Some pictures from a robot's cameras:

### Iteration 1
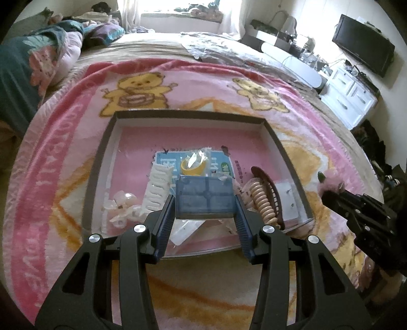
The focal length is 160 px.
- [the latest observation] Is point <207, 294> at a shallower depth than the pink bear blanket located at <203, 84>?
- yep

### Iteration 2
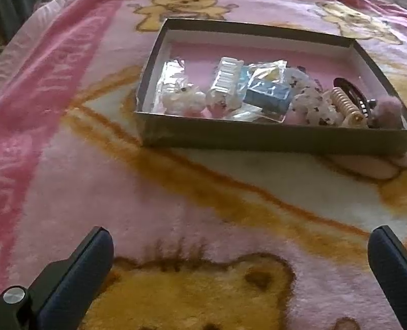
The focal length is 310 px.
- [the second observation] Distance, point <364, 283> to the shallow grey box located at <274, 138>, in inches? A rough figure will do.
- Approximately 6 inches.
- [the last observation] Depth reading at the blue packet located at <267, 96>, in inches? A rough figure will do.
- Roughly 11 inches from the viewpoint.
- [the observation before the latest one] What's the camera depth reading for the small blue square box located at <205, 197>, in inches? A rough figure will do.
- Approximately 4 inches.
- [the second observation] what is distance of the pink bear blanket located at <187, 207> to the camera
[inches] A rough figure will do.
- The depth is 10 inches.
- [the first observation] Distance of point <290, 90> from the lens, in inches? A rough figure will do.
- Point <290, 90> sits about 23 inches away.
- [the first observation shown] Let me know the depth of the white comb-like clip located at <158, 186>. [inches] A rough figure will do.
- The depth is 7 inches.
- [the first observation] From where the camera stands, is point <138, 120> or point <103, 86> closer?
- Point <138, 120> is in front.
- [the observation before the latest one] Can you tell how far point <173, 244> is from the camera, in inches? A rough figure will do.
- Roughly 7 inches from the viewpoint.
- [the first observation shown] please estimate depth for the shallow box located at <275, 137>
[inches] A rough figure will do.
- About 11 inches.
